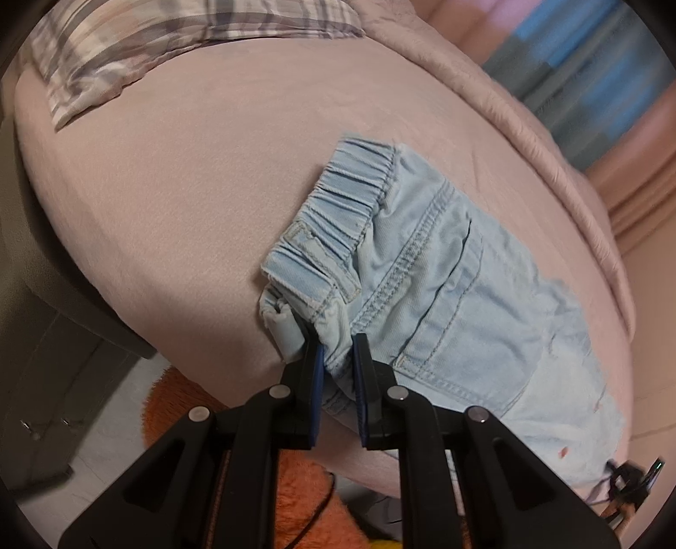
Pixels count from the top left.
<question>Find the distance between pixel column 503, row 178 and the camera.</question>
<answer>Depth: 13.1 inches.</answer>
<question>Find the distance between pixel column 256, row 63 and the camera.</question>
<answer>Depth: 8.4 inches.</answer>
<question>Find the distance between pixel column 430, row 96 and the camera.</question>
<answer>Depth: 15.1 inches.</answer>
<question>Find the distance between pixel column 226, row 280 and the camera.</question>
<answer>Depth: 4.4 inches.</answer>
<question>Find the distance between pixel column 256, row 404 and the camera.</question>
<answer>Depth: 2.6 inches.</answer>
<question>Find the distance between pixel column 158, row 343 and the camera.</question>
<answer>Depth: 4.4 inches.</answer>
